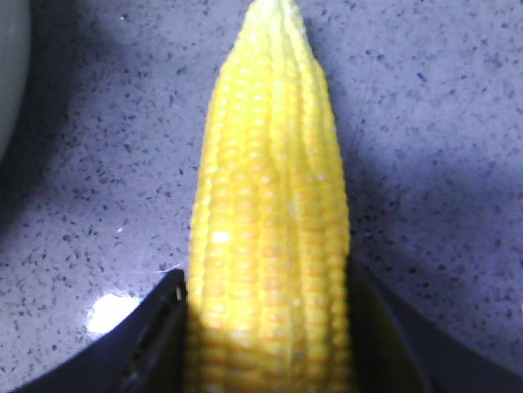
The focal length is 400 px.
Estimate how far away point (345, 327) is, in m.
0.081
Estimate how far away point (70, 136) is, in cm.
16.7
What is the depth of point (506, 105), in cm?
14.6
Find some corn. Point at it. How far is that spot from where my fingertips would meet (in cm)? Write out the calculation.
Where the fingertips would meet: pixel (269, 297), depth ≈ 11.7 cm
Corn: pixel (267, 327), depth ≈ 8.5 cm
Ahead = object depth - fingertip depth = 8.5 - 11.7 = -3.2 cm
Right of the fingertips ≈ -0.1 cm
Down from the fingertips ≈ -0.3 cm
Straight-line distance = √(ahead² + right² + down²) = √((-3.2)² + (-0.1)² + (-0.3)²) = 3.2 cm
